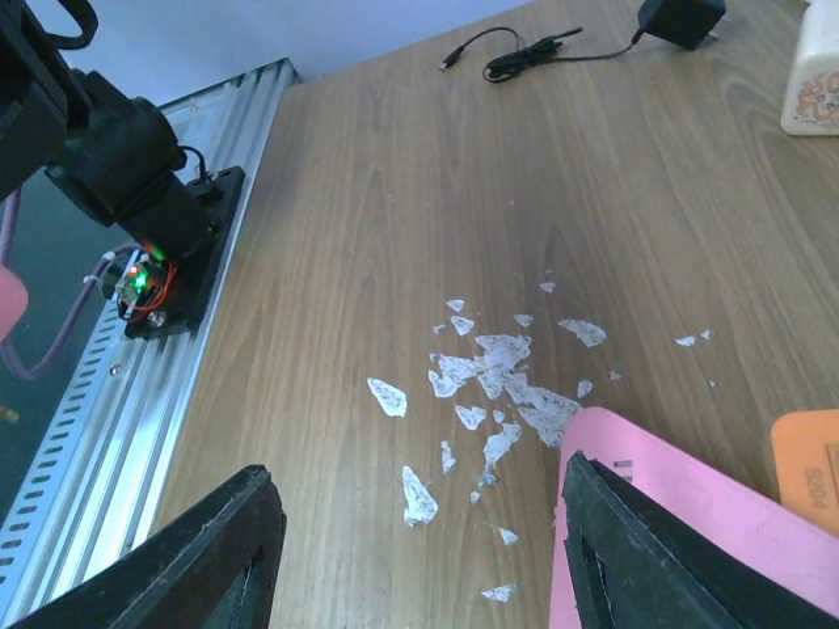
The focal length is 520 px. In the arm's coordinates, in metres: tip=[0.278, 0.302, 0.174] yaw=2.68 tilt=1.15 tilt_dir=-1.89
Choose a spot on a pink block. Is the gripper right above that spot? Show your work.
Pink block: pixel (762, 533)
Spot straight below the gripper: (540, 617)
Error right in the picture: about 0.080 m
Error up in the picture: about 0.012 m
Picture right, in the arm's axes = (cos(yaw), sin(yaw)) = (cos(2.68), sin(2.68)) = (-0.895, 0.445)
Picture up, in the arm's axes = (-sin(yaw), cos(yaw)) = (-0.445, -0.895)
Move = error right * picture right + error up * picture up = 0.080 * (-0.895, 0.445) + 0.012 * (-0.445, -0.895) = (-0.077, 0.025) m
Target = tip + move = (0.278, 0.302) + (-0.077, 0.025) = (0.201, 0.327) m
Distance to move = sqrt((-0.077)^2 + 0.025^2) = 0.081 m
Lined up (within 0.02 m)? 0.081 >= 0.02, so no
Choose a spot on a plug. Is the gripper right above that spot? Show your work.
Plug: pixel (683, 22)
Spot straight below the gripper: (540, 617)
Error right in the picture: about 0.168 m
Error up in the picture: about 0.375 m
Picture right, in the arm's axes = (cos(yaw), sin(yaw)) = (cos(2.68), sin(2.68)) = (-0.895, 0.445)
Picture up, in the arm's axes = (-sin(yaw), cos(yaw)) = (-0.445, -0.895)
Move = error right * picture right + error up * picture up = 0.168 * (-0.895, 0.445) + 0.375 * (-0.445, -0.895) = (-0.317, -0.261) m
Target = tip + move = (0.278, 0.302) + (-0.317, -0.261) = (-0.039, 0.041) m
Distance to move = sqrt((-0.317)^2 + (-0.261)^2) = 0.411 m
Lined up (within 0.02 m)? 0.411 >= 0.02, so no
